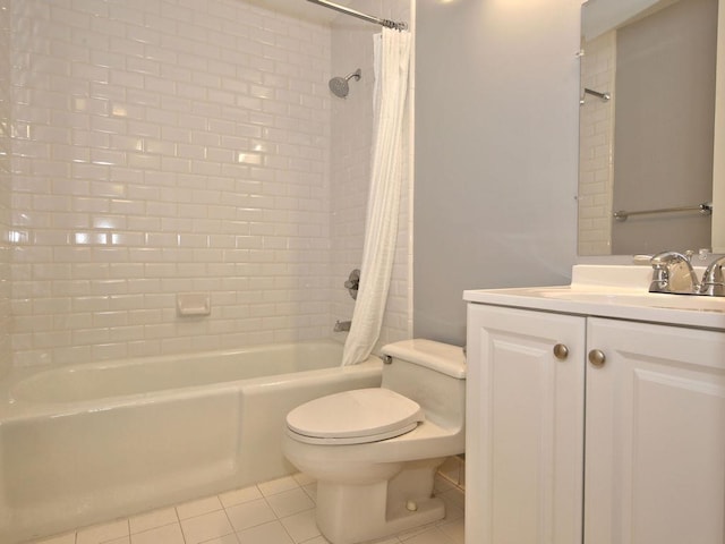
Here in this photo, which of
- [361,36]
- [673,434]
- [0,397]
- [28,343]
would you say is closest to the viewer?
[673,434]

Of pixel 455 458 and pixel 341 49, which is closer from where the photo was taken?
pixel 455 458

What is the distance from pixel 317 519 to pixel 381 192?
4.60 ft

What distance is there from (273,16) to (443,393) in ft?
7.90

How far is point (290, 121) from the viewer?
264cm

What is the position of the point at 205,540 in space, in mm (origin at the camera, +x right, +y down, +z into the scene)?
(-556, 950, 1481)

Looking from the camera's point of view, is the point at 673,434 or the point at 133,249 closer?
the point at 673,434

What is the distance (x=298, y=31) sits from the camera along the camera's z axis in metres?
2.65

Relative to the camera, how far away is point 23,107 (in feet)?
6.49

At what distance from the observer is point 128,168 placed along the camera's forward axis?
7.23 feet

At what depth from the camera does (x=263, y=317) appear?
2.59m

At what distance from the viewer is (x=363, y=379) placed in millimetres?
2002

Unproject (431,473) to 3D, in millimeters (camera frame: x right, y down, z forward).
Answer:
(275, 806, 1675)

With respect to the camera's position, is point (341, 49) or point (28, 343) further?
point (341, 49)

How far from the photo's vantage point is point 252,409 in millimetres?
1779

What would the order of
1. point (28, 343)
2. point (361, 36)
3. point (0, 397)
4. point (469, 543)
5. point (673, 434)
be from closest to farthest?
point (673, 434), point (469, 543), point (0, 397), point (28, 343), point (361, 36)

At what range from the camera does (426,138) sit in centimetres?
198

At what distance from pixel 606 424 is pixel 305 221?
218cm

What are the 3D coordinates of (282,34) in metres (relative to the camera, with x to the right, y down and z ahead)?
(-0.50, -1.47, 2.59)

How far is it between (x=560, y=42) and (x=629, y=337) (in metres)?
1.11

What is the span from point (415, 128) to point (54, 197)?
1.80 m

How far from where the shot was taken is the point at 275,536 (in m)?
1.51

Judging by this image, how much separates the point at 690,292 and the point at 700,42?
0.68 meters
